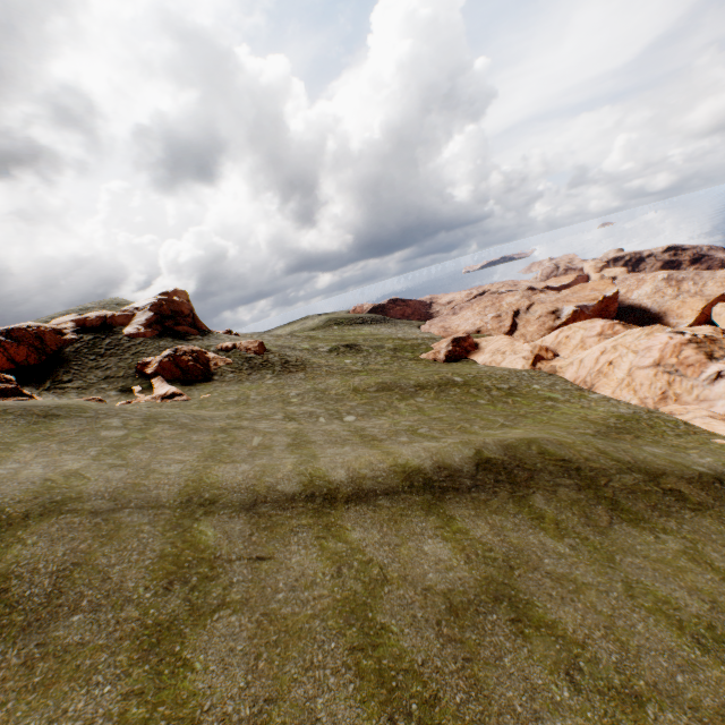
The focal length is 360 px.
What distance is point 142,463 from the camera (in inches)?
457

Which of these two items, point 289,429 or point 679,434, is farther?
point 679,434

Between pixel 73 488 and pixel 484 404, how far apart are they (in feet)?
85.5

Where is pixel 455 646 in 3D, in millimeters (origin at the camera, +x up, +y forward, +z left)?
(-5067, 6473, -1669)

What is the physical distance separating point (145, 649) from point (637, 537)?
12581mm

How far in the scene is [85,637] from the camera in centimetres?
575

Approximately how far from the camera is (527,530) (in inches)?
412

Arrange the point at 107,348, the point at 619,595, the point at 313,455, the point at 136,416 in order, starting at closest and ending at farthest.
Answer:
the point at 619,595 < the point at 313,455 < the point at 136,416 < the point at 107,348

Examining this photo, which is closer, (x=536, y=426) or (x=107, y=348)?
(x=536, y=426)

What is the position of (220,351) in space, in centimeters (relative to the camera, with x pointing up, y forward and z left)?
(116, 3894, 1527)

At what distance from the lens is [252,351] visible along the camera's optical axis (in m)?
40.1

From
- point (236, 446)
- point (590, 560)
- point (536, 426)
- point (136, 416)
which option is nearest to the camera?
point (590, 560)

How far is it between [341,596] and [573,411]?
25226 millimetres

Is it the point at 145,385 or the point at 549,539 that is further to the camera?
the point at 145,385

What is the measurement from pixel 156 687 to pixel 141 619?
4.19 ft

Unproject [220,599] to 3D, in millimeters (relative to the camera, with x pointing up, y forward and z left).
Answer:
(-4465, 6820, 2675)

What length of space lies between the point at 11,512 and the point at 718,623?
1542cm

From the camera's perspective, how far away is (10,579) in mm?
6391

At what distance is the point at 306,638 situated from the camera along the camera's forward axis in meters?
6.22

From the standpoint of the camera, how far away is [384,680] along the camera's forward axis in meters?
5.70

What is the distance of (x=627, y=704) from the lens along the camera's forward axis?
5848mm

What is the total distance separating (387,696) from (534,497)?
8.39 m

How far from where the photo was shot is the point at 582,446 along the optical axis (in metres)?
15.9
